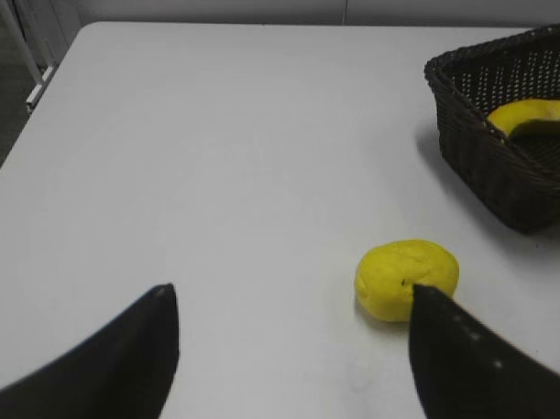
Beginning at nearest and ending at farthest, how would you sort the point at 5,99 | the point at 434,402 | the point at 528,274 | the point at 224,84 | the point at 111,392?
the point at 111,392, the point at 434,402, the point at 528,274, the point at 224,84, the point at 5,99

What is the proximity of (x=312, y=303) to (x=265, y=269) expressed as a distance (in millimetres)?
53

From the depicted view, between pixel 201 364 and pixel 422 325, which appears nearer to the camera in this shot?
pixel 422 325

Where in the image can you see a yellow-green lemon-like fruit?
(408,280)

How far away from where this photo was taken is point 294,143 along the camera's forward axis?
0.518 m

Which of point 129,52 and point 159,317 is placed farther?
point 129,52

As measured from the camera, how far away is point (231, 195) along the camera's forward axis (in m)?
0.469

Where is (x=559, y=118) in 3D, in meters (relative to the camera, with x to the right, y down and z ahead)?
(0.292, -0.095, 0.467)

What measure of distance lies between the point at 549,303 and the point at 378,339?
151 millimetres

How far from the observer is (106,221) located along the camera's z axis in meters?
0.451

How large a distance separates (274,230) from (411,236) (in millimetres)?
131

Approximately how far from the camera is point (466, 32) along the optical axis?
0.661 metres

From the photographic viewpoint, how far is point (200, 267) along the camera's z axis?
1.359ft

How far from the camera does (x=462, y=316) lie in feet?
0.323

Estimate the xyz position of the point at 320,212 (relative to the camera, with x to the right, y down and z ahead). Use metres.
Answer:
(0.041, 0.003, 0.452)

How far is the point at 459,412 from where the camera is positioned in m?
0.090

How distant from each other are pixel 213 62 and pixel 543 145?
0.426 metres

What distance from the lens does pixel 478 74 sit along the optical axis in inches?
18.07
